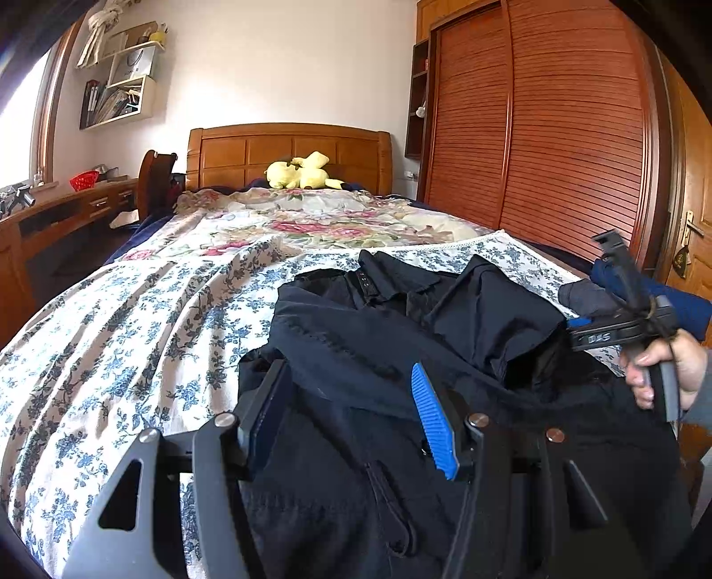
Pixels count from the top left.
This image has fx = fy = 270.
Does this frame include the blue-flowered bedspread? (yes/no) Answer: yes
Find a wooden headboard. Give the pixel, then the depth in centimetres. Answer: column 289, row 152, 161.2 cm
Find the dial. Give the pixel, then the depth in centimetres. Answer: I can't tell, because I don't see any dial.
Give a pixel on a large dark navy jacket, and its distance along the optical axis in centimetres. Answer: column 378, row 348, 32.0 cm
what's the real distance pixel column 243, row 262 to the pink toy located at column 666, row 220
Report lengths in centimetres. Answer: I can't spot any pink toy.
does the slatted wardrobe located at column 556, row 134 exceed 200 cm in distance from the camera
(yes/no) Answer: no
